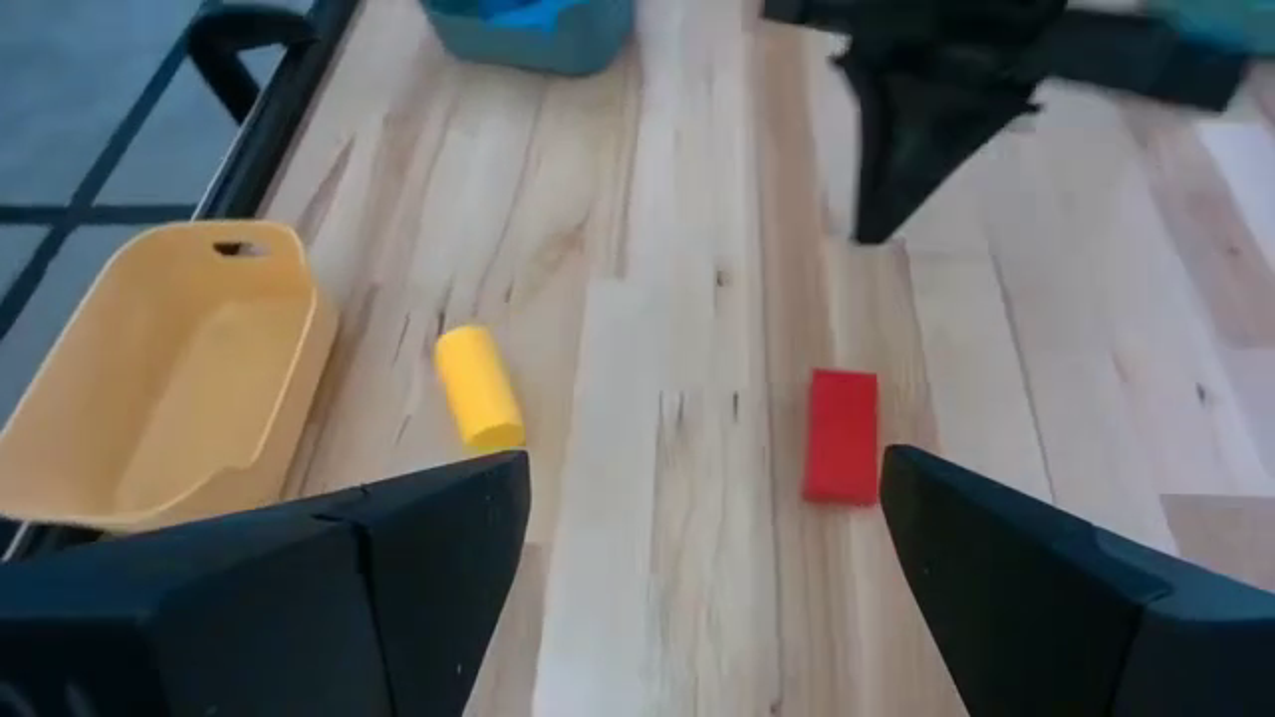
[request] Which sideways nudge to the red block at [841, 435] is the risky one with the yellow block at [479, 385] nearby, right or left from the camera's view? Return JSON.
[reply] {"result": "left"}
[request] Always grabbing the rightmost remaining item in view, which of the yellow block at [479, 385] or the red block at [841, 435] gets picked second? Return JSON.
[reply] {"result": "the yellow block"}
